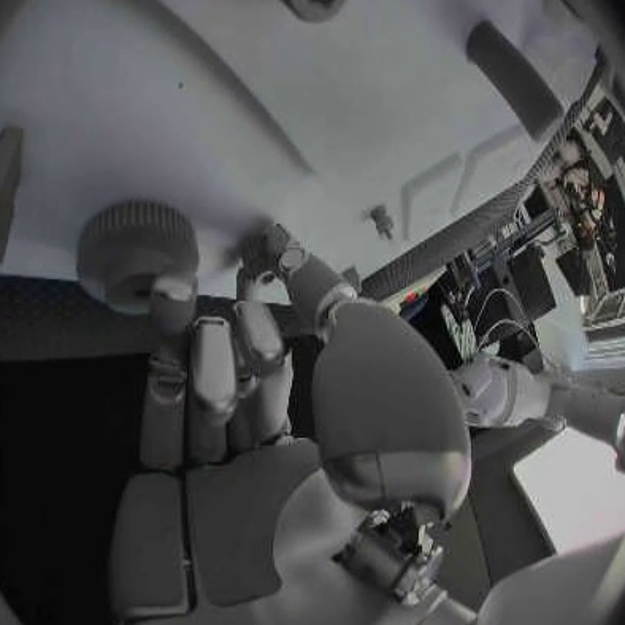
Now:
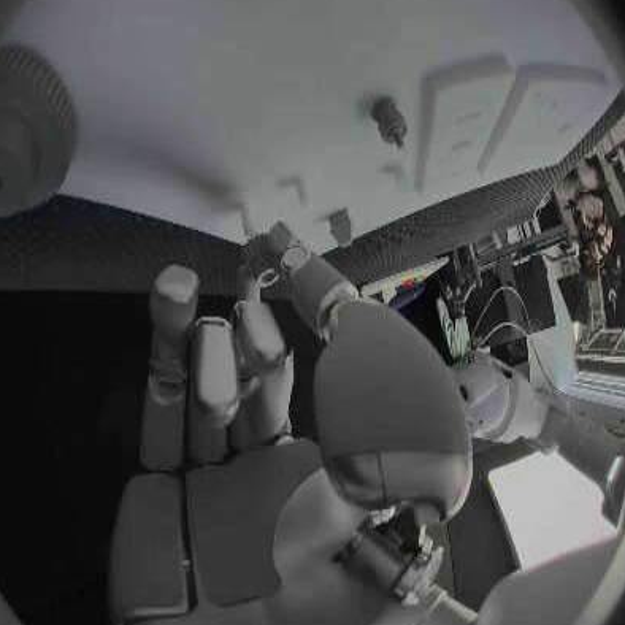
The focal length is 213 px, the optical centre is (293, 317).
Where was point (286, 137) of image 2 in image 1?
[317, 241]
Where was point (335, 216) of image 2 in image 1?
[347, 273]
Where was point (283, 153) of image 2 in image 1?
[315, 248]
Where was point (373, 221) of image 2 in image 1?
[374, 267]
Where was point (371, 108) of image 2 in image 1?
[370, 213]
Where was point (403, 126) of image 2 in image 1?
[391, 223]
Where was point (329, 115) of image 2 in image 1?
[344, 224]
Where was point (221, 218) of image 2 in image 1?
[268, 290]
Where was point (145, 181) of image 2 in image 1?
[225, 278]
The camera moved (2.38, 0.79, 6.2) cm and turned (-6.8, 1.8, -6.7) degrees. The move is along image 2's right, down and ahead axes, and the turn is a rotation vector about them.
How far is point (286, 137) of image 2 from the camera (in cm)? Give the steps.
In image 1: (317, 241)
Lens distortion: too large to triangulate
Depth ≈ 9.1 cm
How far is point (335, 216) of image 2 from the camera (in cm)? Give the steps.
In image 1: (347, 273)
Lens distortion: too large to triangulate
Depth ≈ 17.8 cm
